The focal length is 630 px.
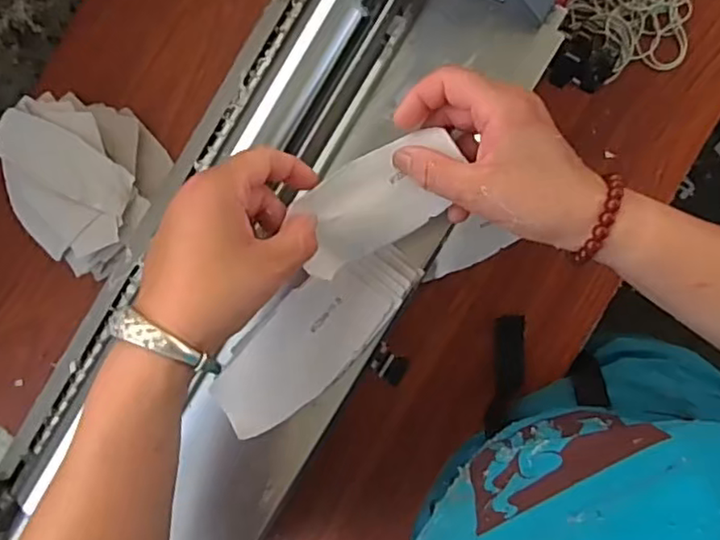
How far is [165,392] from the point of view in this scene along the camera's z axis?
11.33 inches

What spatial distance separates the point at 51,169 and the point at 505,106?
44.1cm

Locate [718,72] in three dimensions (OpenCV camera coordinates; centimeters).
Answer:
(33.1, -18.2, 57.9)

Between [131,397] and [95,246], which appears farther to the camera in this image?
[95,246]

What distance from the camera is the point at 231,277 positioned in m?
0.305

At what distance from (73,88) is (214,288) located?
1.488 feet

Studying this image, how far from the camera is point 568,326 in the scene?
1.933 feet

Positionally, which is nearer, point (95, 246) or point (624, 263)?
point (624, 263)

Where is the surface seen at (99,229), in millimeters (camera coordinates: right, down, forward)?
(-240, -37, 584)

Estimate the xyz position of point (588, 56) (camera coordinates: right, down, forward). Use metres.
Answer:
(0.155, -0.145, 0.427)

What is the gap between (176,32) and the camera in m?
0.638

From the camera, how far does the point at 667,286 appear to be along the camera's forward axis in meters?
0.346

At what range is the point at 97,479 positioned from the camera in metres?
0.288

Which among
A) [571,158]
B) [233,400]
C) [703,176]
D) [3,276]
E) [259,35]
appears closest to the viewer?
[571,158]

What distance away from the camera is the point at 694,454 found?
25.5 centimetres

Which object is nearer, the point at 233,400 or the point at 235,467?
the point at 233,400

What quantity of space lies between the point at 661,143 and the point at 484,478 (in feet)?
1.272

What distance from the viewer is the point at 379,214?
37.6 cm

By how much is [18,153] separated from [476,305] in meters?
0.448

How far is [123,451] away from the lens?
288 mm

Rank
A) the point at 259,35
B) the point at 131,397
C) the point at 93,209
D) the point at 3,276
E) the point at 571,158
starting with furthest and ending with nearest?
1. the point at 3,276
2. the point at 93,209
3. the point at 259,35
4. the point at 571,158
5. the point at 131,397

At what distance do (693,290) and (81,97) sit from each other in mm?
584

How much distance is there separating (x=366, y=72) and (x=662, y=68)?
32.0 cm
